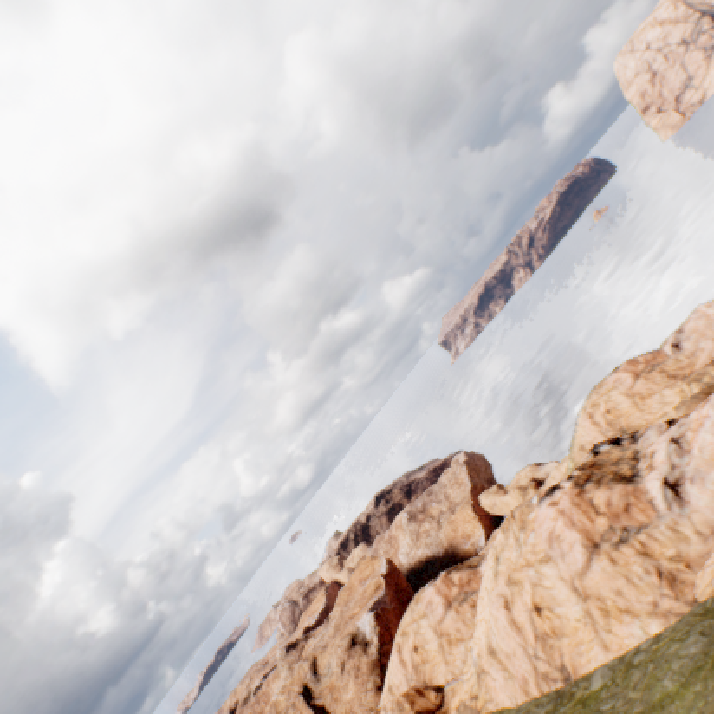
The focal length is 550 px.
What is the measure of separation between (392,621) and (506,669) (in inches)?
1159

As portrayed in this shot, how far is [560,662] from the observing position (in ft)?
72.1

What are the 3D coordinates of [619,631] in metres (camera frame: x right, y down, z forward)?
(9.97, 10.55, 20.76)

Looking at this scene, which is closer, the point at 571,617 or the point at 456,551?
the point at 571,617

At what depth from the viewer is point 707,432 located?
22.0 meters

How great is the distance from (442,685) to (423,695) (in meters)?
3.05

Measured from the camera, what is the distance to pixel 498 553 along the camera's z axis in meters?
26.8

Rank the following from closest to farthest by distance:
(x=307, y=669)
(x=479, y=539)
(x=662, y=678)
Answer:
(x=662, y=678) → (x=307, y=669) → (x=479, y=539)

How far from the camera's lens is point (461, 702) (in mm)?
26737

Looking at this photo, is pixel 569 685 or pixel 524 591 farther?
pixel 524 591

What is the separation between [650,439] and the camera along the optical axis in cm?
2475

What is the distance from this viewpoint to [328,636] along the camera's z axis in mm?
62918

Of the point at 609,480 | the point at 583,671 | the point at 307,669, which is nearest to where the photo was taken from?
the point at 583,671

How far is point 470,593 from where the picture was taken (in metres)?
35.5

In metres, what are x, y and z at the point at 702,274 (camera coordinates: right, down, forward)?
(45.41, -10.25, 77.66)

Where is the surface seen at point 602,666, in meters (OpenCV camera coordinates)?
(9.34, 11.89, 20.63)

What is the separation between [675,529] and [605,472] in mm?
3813

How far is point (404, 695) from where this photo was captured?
29.3 metres

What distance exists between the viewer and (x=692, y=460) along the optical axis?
2195 centimetres

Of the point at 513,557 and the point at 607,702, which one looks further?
the point at 513,557

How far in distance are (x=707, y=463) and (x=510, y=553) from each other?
29.5 feet

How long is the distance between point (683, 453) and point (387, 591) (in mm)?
42246

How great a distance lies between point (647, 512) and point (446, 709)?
50.2 feet
